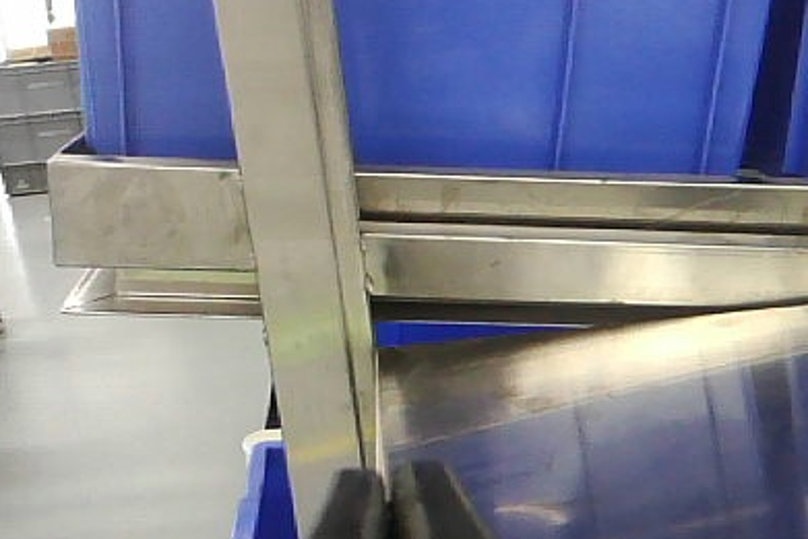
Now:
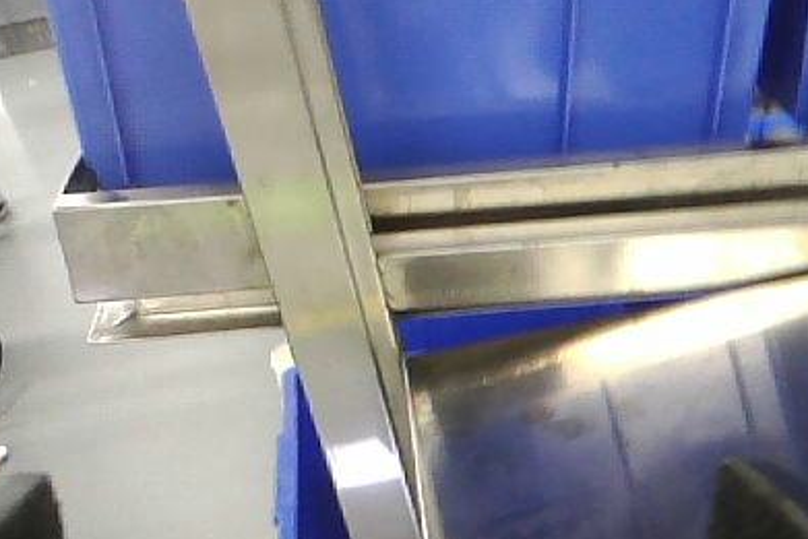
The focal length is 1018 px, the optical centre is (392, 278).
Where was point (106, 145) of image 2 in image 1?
[109, 115]
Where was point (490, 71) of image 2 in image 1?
[489, 85]
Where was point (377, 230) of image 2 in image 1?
[363, 218]
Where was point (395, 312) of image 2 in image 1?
[373, 298]
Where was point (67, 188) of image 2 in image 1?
[65, 152]
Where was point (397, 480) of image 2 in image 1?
hidden
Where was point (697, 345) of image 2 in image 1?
[675, 348]
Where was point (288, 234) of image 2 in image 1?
[275, 199]
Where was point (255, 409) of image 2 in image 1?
[220, 533]
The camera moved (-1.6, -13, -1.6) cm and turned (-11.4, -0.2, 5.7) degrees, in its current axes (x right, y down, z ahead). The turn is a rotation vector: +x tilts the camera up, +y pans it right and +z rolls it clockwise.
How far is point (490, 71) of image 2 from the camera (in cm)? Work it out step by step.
Same point in image 1: (489, 85)
Lens distortion: small
With the camera's turn undone = (489, 85) rotated by (11.4, 0.2, -5.7) degrees = (467, -146)
Parallax in y = -146 − 71 = -217 px
Pixels from centre = -146 − 278 = -424 px
Depth = (focal length × move down − pixels from centre × move ahead) ÷ parallax = (1018 × (-13) − (-424) × (-1.6)) ÷ (-217) = (-13234 − 678.4) ÷ (-217) = -13912.4 ÷ (-217) = 64.1 cm
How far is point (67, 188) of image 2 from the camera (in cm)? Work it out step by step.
Same point in image 1: (65, 152)
Lens distortion: small
With the camera's turn undone = (65, 152) rotated by (11.4, 0.2, -5.7) degrees = (33, -26)
Parallax in y = -26 − 188 = -214 px
Pixels from centre = -26 − 278 = -304 px
Depth = (focal length × move down − pixels from centre × move ahead) ÷ parallax = (1018 × (-13) − (-304) × (-1.6)) ÷ (-214) = (-13234 − 486.4) ÷ (-214) = -13720.4 ÷ (-214) = 64.1 cm
